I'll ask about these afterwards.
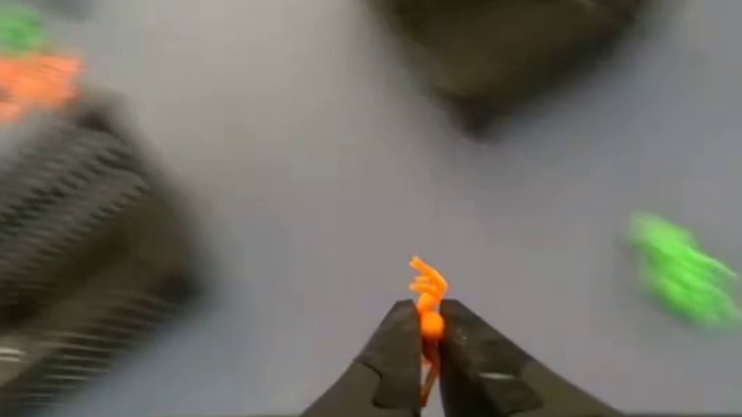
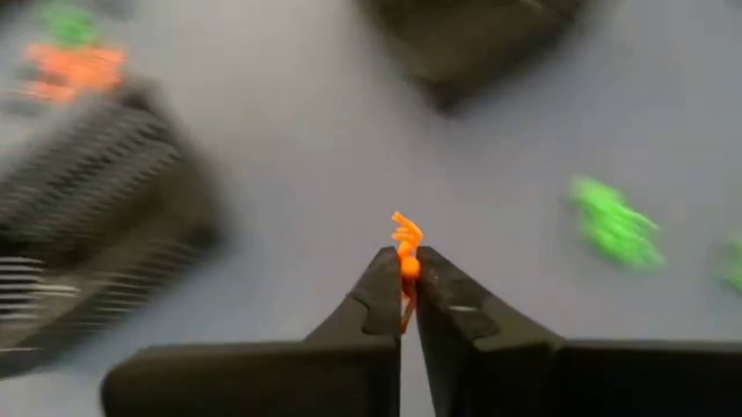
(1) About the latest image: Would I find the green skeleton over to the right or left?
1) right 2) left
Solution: 1) right
